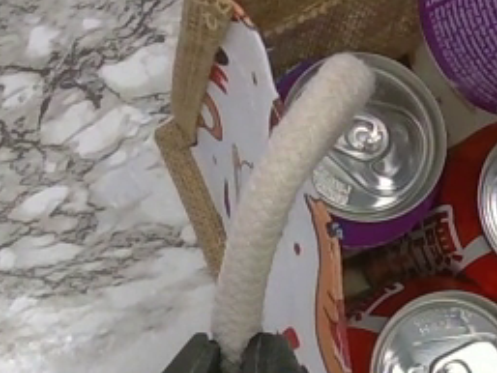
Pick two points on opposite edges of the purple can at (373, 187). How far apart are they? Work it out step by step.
Real size: about 5.8 cm
Endpoints: (350, 250), (414, 76)
Apparent size = sqrt((414 - 350)^2 + (250 - 76)^2) = 185 px
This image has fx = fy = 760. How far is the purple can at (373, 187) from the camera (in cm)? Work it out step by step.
Depth = focal length * real size / apparent size = 760 * 5.8 / 185 = 23.8 cm
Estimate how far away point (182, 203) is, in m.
0.336
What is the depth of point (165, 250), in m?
0.334
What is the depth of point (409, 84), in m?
0.237
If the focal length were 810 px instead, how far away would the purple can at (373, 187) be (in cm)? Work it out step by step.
Depth = focal length * real size / apparent size = 810 * 5.8 / 185 = 25.4 cm
